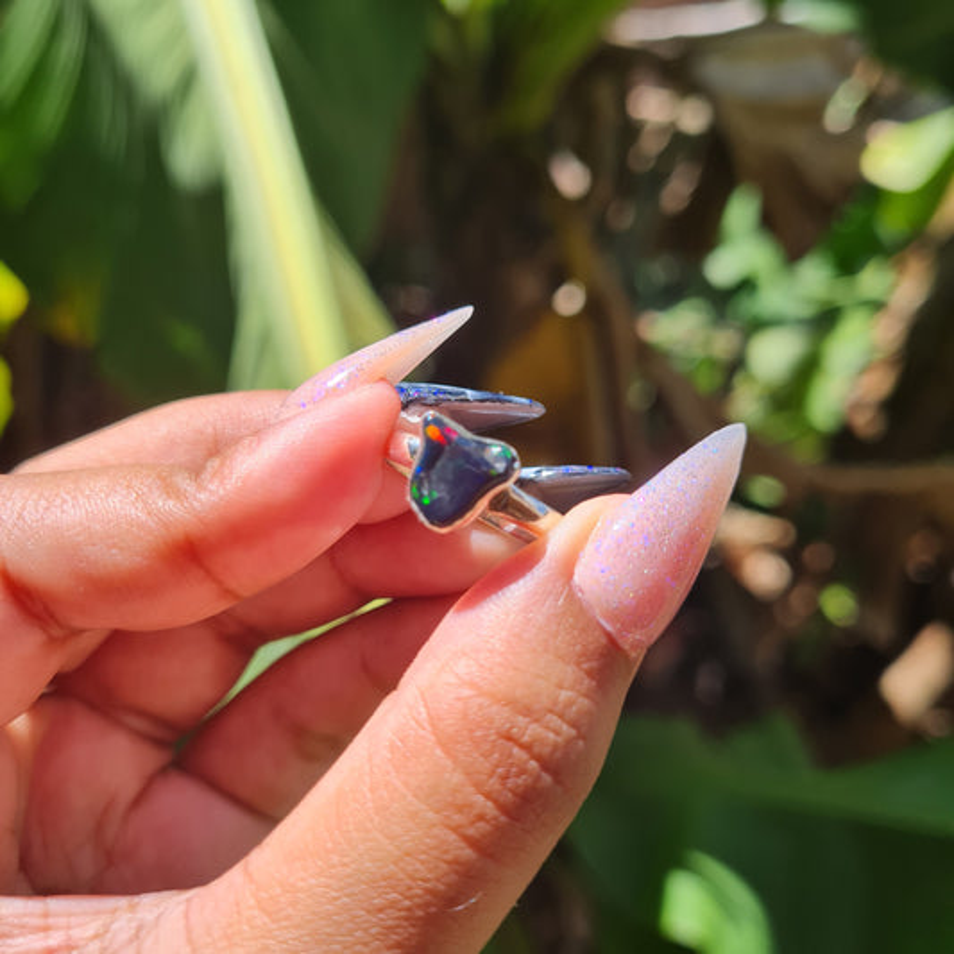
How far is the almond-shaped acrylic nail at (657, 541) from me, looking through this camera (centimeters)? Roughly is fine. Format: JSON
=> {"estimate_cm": 14}
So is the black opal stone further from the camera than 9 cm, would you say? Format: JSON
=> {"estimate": true}
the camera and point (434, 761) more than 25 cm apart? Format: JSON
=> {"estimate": false}
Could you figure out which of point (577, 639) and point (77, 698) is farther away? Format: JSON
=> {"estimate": "point (77, 698)"}
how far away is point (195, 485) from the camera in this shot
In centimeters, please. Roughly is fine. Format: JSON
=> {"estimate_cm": 14}
